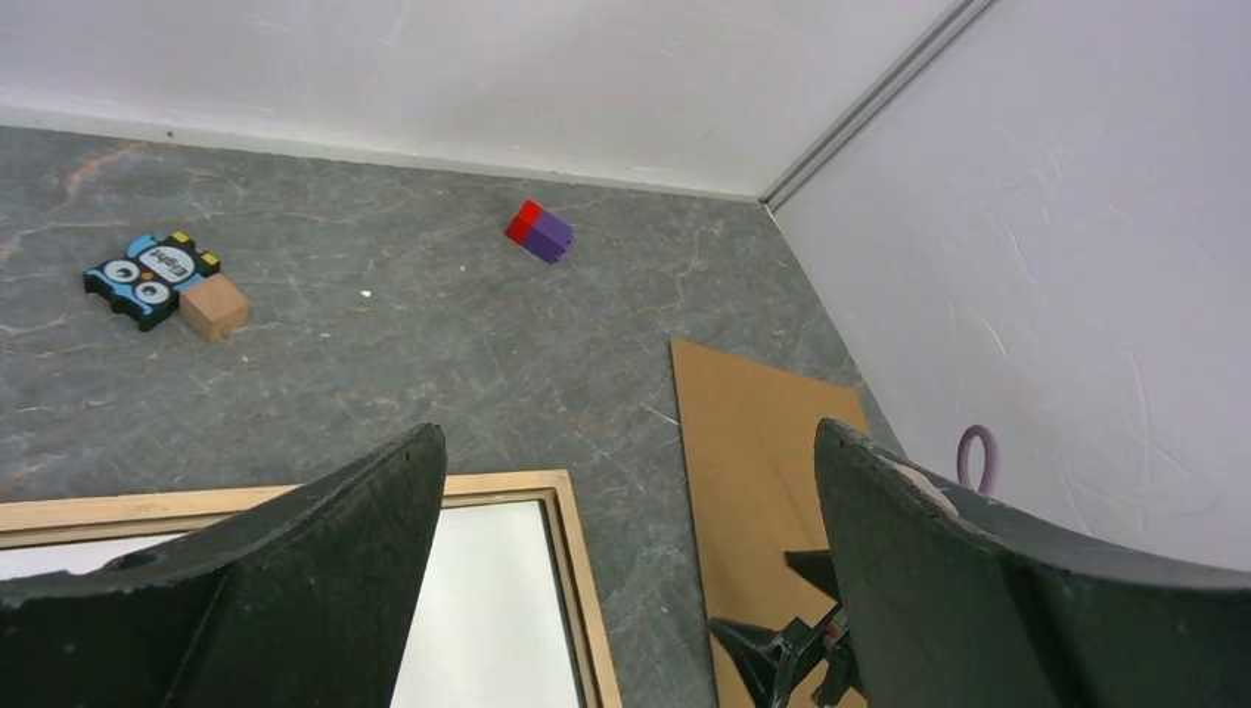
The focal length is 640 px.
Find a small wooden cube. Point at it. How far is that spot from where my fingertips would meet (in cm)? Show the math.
Where the fingertips would meet: pixel (627, 436), depth ≈ 14.9 cm
Small wooden cube: pixel (210, 303), depth ≈ 43.5 cm
Forward = object depth - fingertip depth = 43.5 - 14.9 = 28.6 cm
Right of the fingertips ≈ -29.0 cm
Down from the fingertips ≈ -5.5 cm
Total distance = sqrt(forward^2 + right^2 + down^2) = sqrt(28.6^2 + (-29.0)^2 + (-5.5)^2) = 41.1 cm
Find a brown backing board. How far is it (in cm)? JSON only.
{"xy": [753, 406], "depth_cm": 73.0}
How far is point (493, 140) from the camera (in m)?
0.69
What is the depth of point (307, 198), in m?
0.55
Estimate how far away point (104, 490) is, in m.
0.38
